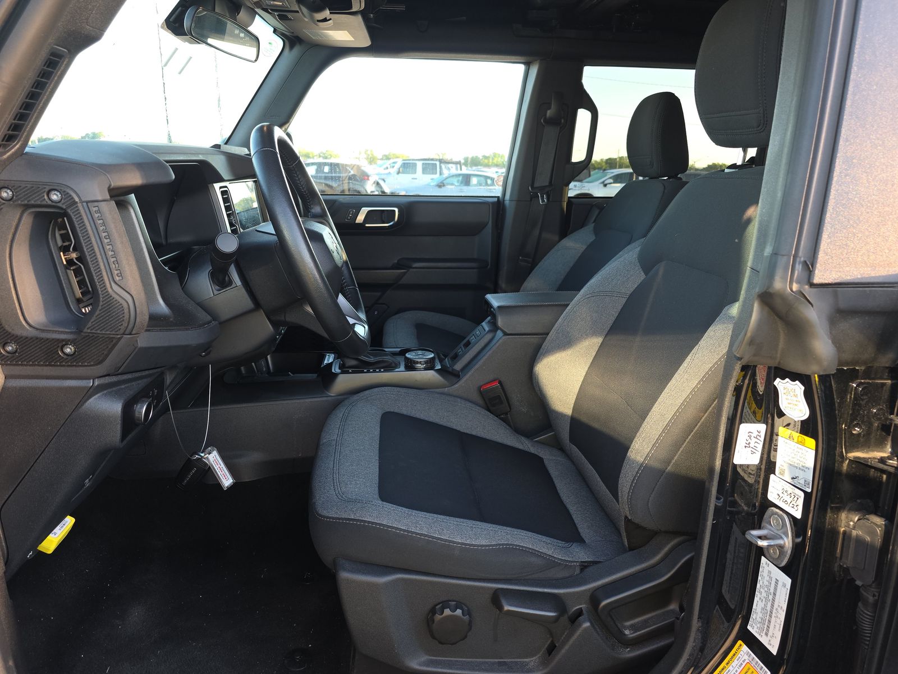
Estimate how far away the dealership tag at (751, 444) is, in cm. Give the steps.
Edges: (753, 423), (745, 464)
True size ≈ 4.7 cm
Apparent size = √((753 − 745)² + (464 − 423)²) = 42 px
Focal length ≈ 600 px
Depth = focal length × true size ÷ apparent size = 600 × 4.7 ÷ 42 = 67.1 cm
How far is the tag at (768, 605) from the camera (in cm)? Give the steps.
Edges: (762, 557), (775, 654)
True size ≈ 11.1 cm
Apparent size = √((775 − 762)² + (654 − 557)²) = 98 px
Depth = focal length × true size ÷ apparent size = 600 × 11.1 ÷ 98 = 68.0 cm
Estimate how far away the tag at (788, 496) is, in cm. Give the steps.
Edges: (770, 475), (800, 517)
True size ≈ 5.6 cm
Apparent size = √((800 − 770)² + (517 − 475)²) = 52 px
Depth = focal length × true size ÷ apparent size = 600 × 5.6 ÷ 52 = 64.6 cm
